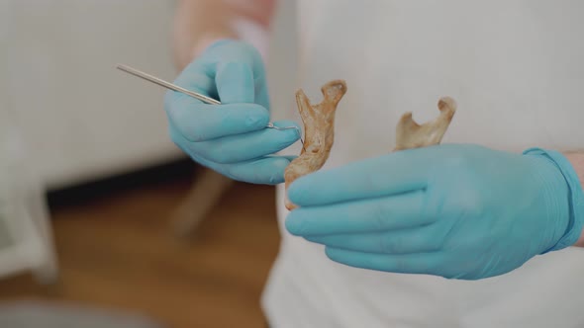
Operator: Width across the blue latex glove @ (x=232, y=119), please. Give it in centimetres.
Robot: 9.6
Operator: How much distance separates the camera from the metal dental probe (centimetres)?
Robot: 60.3
